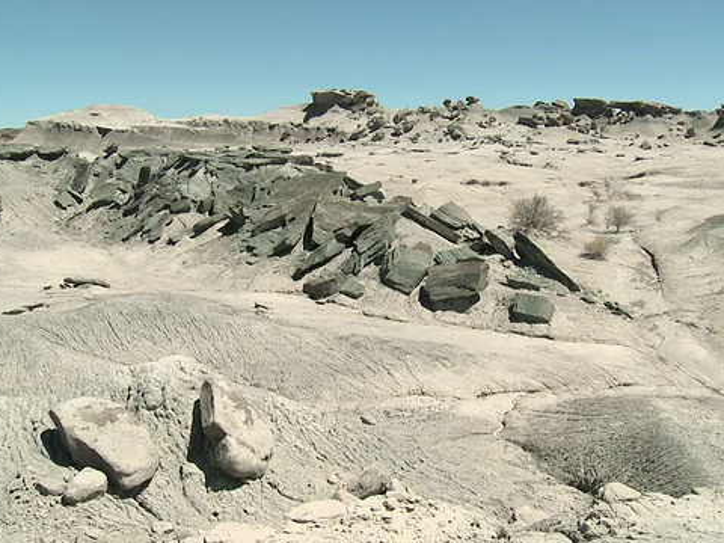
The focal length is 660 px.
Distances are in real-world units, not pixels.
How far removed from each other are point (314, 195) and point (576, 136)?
32.4m

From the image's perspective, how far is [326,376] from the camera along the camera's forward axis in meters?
8.46

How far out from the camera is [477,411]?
7.76 metres

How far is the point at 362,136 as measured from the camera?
44.6 meters

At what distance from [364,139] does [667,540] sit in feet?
135

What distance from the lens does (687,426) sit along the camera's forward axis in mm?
6668

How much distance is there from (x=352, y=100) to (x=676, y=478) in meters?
47.6

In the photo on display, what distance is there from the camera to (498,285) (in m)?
11.4

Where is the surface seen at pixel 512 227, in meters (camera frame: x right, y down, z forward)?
(3.95, -1.17, 17.46)

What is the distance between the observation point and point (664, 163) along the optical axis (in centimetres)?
3209

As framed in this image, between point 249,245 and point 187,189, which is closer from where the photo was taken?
point 249,245

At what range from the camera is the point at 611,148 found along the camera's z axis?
38.8 meters

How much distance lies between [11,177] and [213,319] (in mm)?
16121

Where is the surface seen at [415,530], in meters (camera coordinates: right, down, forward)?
(0.37, 1.79, 4.59)

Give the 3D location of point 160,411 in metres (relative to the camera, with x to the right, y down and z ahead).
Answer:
(-1.69, 1.17, 5.59)

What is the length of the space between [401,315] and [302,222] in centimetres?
408

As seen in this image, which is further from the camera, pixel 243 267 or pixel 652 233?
pixel 652 233

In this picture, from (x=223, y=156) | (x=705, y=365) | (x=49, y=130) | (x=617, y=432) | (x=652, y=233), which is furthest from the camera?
(x=49, y=130)

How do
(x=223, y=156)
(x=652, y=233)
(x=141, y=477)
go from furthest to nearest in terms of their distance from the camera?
(x=223, y=156) > (x=652, y=233) > (x=141, y=477)

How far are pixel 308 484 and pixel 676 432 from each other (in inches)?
144

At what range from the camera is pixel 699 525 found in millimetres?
4374

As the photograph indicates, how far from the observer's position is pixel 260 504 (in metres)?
5.17

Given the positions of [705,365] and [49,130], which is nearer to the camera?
[705,365]
